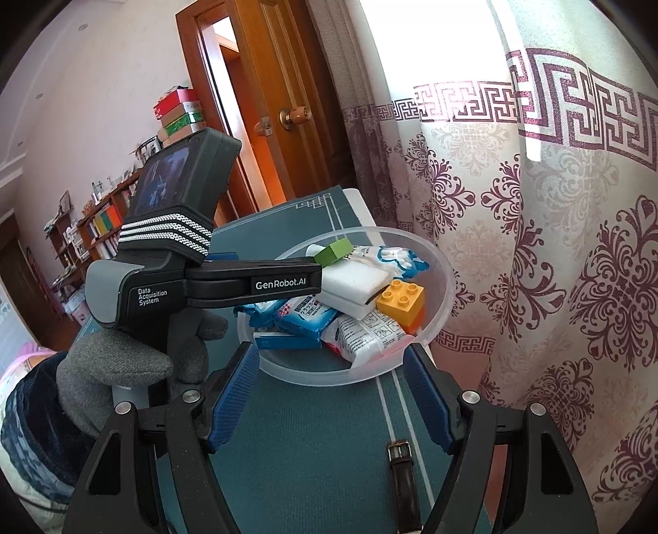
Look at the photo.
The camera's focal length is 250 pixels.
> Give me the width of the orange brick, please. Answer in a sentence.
Width-wise, the orange brick comes in at 3.7 centimeters.
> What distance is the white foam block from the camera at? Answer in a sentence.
In this image, the depth of the white foam block is roughly 20.5 centimeters.
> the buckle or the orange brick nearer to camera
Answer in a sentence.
Looking at the buckle and the orange brick, what sits nearer the lens is the buckle.
